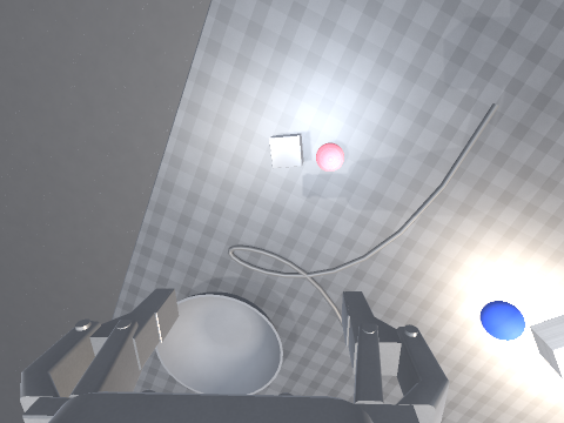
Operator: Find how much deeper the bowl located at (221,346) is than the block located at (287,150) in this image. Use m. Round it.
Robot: 0.12
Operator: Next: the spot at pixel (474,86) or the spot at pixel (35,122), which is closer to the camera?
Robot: spot at pixel (474,86)
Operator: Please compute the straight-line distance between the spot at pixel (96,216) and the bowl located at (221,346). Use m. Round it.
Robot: 1.33
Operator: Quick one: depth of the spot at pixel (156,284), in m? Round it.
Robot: 0.39
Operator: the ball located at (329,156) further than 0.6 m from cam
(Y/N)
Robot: N.
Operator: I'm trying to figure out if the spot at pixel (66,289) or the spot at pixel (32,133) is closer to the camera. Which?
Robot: spot at pixel (32,133)
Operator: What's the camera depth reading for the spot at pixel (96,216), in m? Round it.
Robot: 1.46
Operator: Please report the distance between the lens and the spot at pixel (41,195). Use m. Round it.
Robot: 1.46
